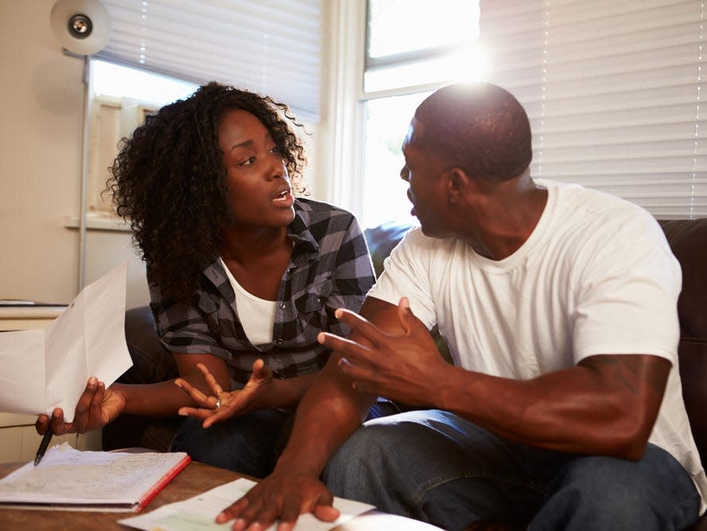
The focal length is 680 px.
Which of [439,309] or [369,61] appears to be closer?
[439,309]

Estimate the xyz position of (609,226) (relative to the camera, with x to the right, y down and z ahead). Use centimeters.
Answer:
(42, -6, 111)

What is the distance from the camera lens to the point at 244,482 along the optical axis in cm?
109

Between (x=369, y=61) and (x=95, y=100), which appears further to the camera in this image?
(x=369, y=61)

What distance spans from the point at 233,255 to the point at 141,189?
0.92 feet

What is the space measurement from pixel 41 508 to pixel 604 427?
828 millimetres

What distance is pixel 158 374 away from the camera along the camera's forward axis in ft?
5.99

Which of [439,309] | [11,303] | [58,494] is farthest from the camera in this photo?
[11,303]

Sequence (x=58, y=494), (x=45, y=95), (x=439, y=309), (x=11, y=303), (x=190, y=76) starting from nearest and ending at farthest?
(x=58, y=494) < (x=439, y=309) < (x=11, y=303) < (x=45, y=95) < (x=190, y=76)

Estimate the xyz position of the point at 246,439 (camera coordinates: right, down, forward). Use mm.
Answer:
(-238, 386, 1500)

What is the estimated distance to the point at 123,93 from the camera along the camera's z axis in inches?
104

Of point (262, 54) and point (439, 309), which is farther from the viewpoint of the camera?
point (262, 54)

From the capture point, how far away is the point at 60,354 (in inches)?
43.2

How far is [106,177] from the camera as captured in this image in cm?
254

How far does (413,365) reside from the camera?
1009 millimetres

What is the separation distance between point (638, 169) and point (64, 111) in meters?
2.03

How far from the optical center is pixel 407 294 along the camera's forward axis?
1.34 metres

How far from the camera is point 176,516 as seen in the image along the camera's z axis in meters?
0.94

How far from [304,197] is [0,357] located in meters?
1.06

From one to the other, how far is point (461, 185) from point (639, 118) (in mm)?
1358

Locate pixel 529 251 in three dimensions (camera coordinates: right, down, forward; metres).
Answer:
(0.31, -0.02, 1.20)

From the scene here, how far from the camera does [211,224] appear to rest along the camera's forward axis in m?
1.65

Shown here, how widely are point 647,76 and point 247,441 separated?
1.75 metres
